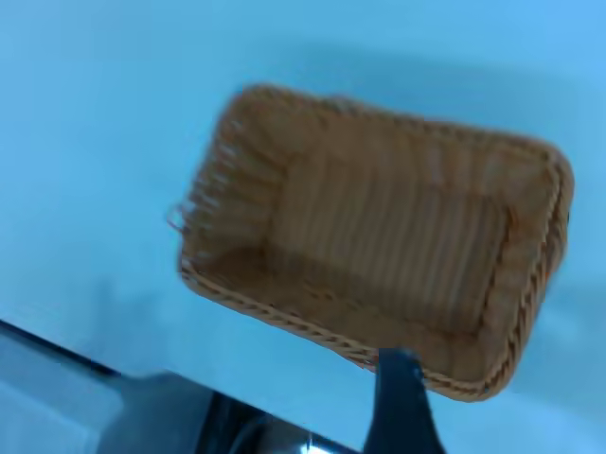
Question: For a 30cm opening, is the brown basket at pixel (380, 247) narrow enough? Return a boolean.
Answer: true

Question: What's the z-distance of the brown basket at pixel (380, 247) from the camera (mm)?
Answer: 586

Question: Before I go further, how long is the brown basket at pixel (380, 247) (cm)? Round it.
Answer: 30

